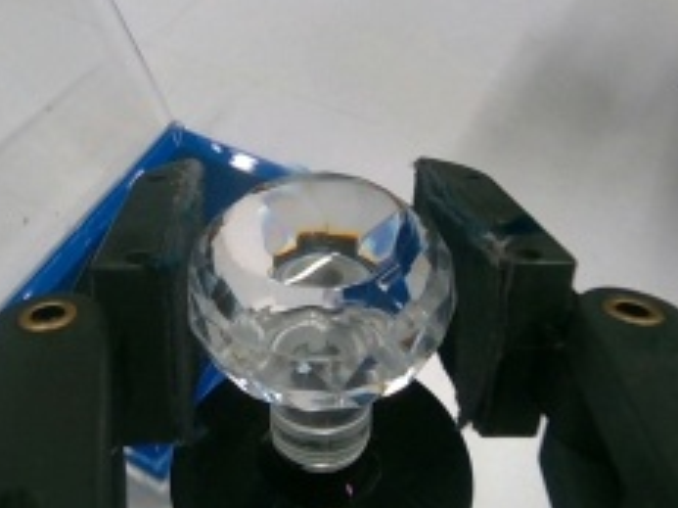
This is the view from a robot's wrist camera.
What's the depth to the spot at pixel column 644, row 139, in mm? 321 mm
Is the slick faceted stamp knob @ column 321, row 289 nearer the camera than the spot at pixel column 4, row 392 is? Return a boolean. false
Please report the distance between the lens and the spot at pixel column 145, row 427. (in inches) 3.3 in
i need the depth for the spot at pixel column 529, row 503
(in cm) 20.7 cm
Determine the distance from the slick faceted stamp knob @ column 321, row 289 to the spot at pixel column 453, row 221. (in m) 0.024 m
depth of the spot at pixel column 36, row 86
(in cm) 22.2 cm
